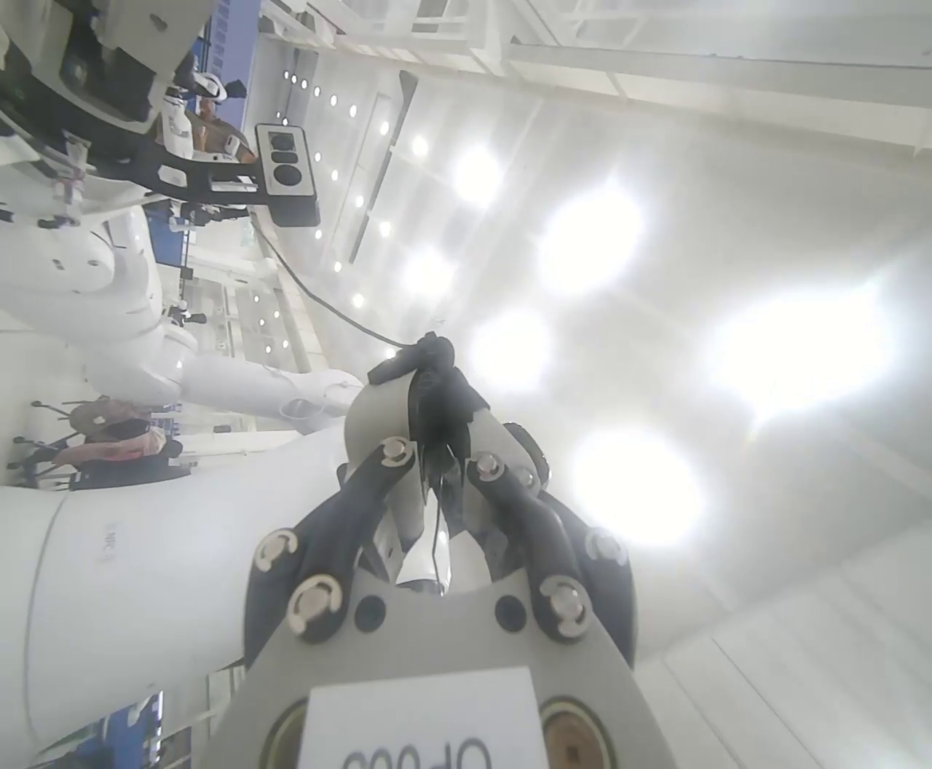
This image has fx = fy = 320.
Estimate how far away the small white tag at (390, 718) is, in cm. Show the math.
Real size ≈ 3.5 cm
Endpoints: (306, 718), (539, 718)
Apparent size = 539 − 306 = 233 px
Depth = focal length × real size ÷ apparent size = 320 × 3.5 ÷ 233 = 4.8 cm
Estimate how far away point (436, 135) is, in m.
5.05
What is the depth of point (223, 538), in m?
0.34
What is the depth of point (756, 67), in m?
3.21
